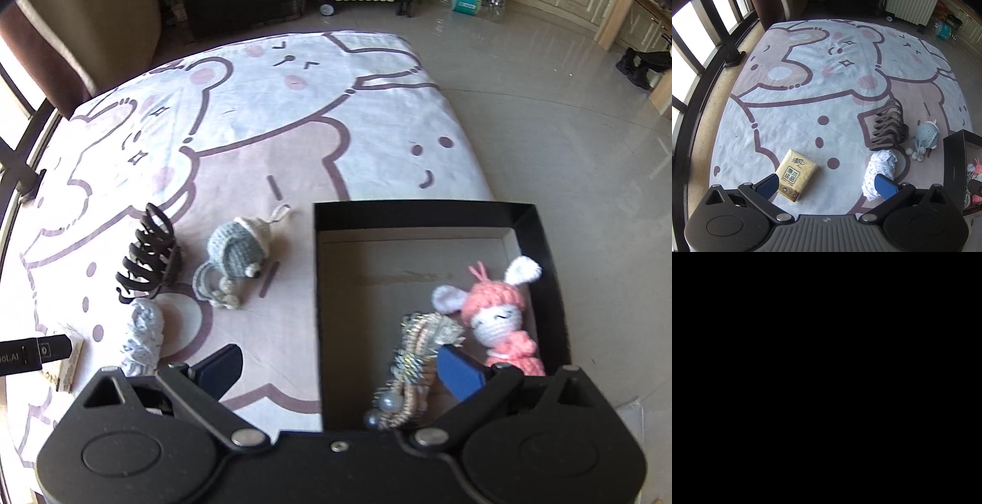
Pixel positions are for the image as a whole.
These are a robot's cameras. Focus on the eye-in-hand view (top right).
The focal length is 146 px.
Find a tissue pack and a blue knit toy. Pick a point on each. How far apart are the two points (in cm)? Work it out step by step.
Tissue pack: pixel (796, 177), depth ≈ 21.9 cm
Blue knit toy: pixel (923, 137), depth ≈ 22.7 cm
Offset in the image plane ≈ 23.8 cm
Depth offset = 22.7 - 21.9 = 0.8 cm
Distance = √(offset in the image plane² + depth offset²) = √(23.8² + 0.8²) = 23.8 cm
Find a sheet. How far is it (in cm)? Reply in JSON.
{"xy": [798, 108], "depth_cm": 28.2}
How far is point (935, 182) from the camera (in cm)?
23.8
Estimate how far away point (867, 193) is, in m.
0.21
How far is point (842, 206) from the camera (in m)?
0.23
